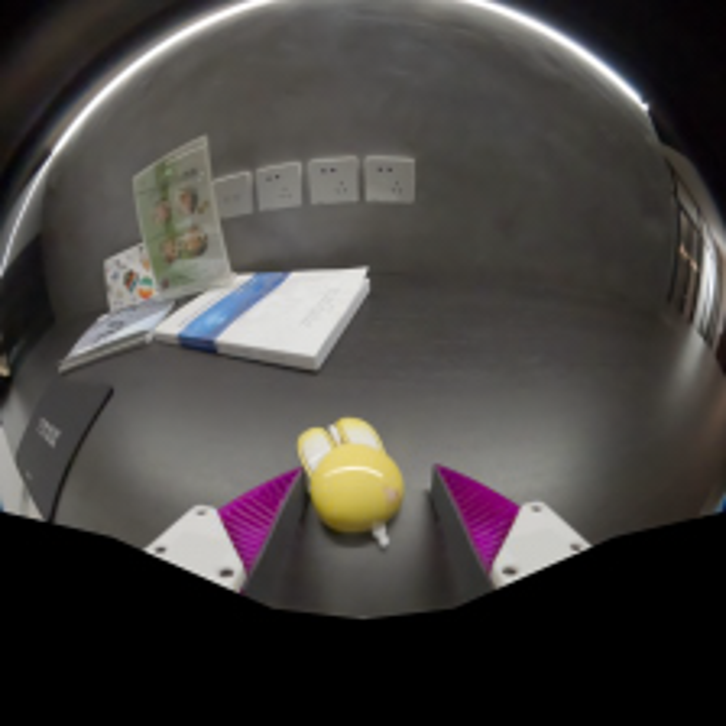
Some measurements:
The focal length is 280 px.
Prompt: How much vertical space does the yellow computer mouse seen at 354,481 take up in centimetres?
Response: 5.0cm

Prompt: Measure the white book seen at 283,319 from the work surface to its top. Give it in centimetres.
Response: 3.4cm

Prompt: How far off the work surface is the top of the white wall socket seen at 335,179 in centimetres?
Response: 23.1cm

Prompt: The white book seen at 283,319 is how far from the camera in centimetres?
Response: 35.2cm

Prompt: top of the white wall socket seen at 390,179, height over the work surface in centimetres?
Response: 22.9cm

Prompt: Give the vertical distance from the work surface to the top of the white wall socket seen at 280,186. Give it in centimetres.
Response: 22.9cm

